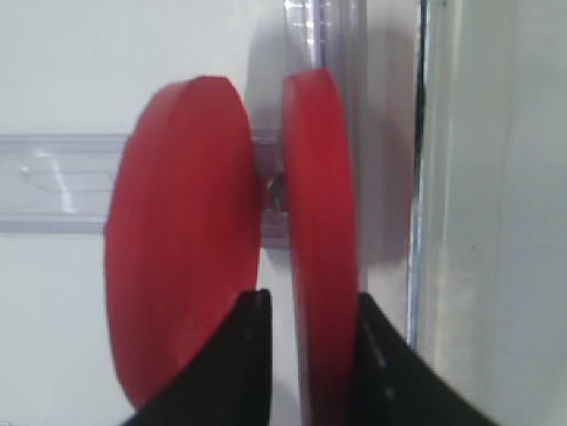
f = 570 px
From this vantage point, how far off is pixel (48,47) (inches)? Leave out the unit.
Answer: 6.7
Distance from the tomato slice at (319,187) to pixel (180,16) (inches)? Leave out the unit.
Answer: 3.6
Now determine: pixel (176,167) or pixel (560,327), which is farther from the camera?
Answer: pixel (560,327)
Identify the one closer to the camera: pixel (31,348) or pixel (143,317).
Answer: pixel (143,317)
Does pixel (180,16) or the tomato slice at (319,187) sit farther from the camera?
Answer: pixel (180,16)
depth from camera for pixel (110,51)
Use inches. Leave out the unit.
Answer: 6.6
